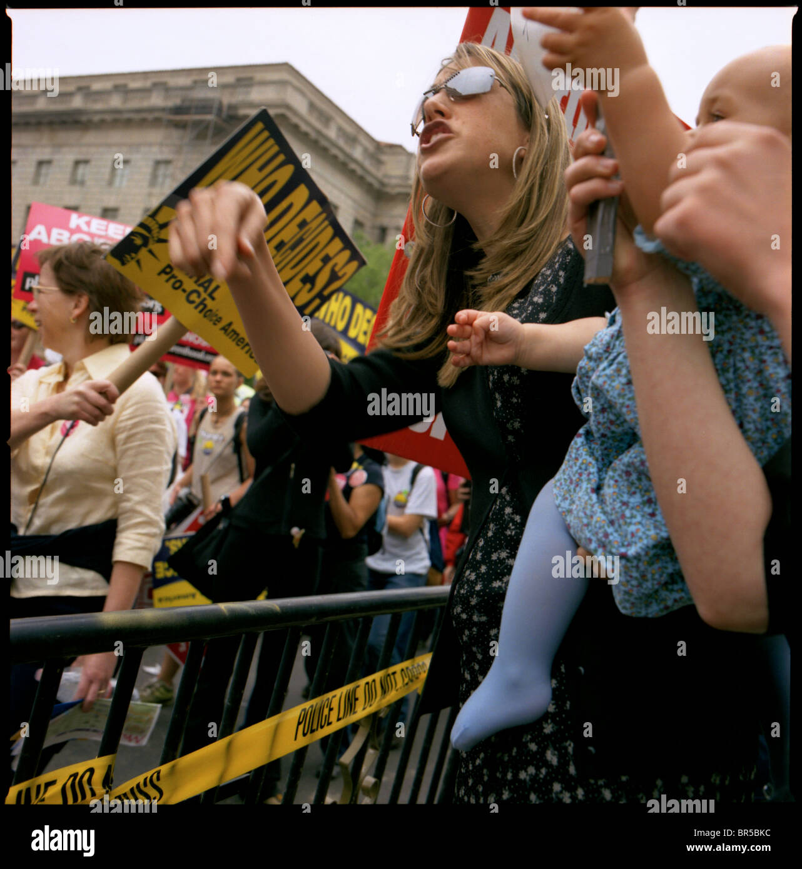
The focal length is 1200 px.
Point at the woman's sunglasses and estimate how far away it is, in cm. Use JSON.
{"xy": [458, 89], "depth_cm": 131.0}
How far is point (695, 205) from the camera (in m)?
0.82
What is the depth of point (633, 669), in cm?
102.9
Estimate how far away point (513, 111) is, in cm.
132.1
